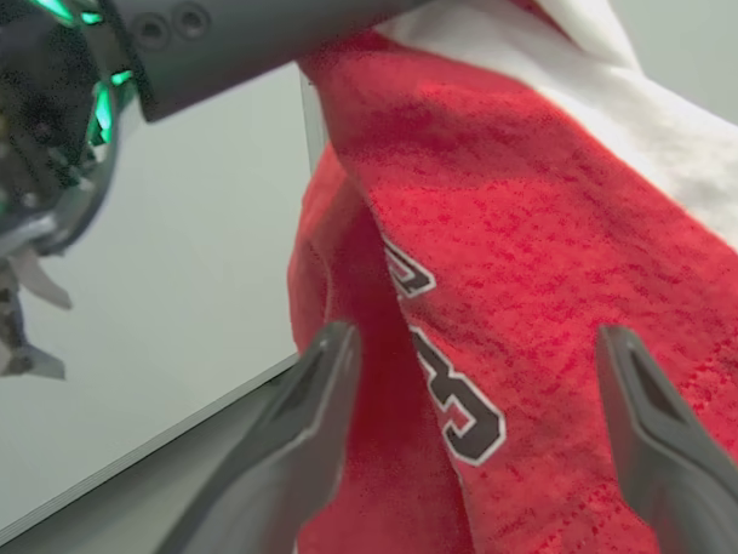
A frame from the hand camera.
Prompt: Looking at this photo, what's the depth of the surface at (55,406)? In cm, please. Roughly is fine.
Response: 63 cm

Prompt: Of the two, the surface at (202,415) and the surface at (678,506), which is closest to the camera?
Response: the surface at (678,506)

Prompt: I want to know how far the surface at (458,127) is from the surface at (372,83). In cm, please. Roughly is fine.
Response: 2 cm

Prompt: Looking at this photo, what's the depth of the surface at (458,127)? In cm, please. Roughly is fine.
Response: 12 cm

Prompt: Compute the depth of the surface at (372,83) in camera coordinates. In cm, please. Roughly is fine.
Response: 12 cm

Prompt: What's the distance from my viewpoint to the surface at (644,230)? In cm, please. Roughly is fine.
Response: 12 cm

